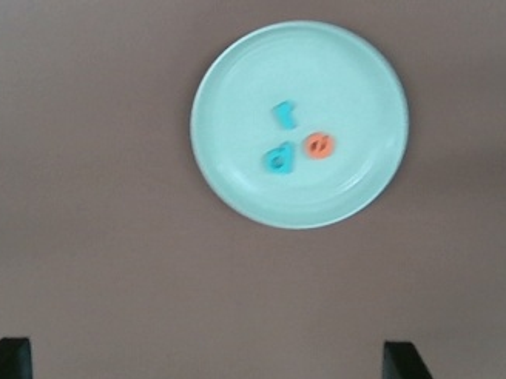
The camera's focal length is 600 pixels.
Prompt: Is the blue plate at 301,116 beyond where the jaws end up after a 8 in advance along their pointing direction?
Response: yes

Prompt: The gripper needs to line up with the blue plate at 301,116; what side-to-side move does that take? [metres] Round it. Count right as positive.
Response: 0.06

